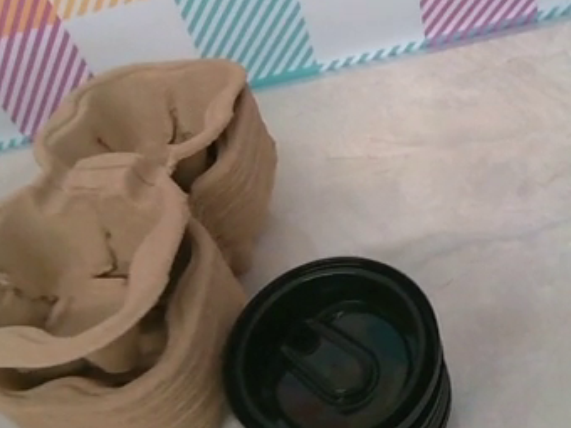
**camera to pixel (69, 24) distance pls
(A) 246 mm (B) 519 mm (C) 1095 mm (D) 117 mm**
(B) 519 mm

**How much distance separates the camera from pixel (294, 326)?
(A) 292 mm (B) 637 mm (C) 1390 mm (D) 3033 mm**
(A) 292 mm

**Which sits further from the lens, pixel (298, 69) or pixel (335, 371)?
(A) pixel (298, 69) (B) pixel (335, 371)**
(A) pixel (298, 69)

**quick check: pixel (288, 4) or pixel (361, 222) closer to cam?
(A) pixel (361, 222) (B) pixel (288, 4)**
(A) pixel (361, 222)

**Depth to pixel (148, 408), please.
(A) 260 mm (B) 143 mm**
(A) 260 mm

